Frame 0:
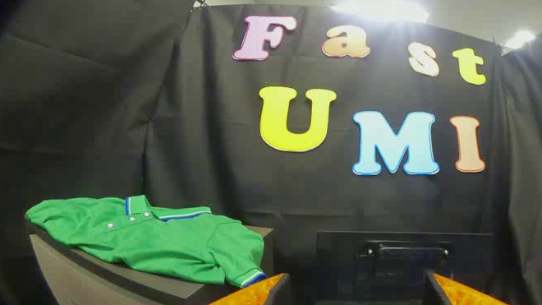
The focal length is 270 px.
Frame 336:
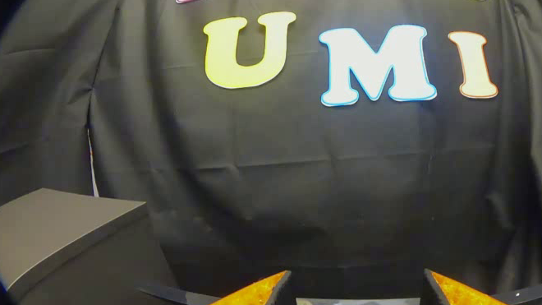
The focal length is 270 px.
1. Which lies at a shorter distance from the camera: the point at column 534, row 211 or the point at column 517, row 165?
The point at column 534, row 211
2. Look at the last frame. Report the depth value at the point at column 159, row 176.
Roughly 926 mm
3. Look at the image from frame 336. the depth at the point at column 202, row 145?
Roughly 901 mm
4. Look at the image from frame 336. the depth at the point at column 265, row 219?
Roughly 862 mm
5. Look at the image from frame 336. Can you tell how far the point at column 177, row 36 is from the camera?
Roughly 899 mm
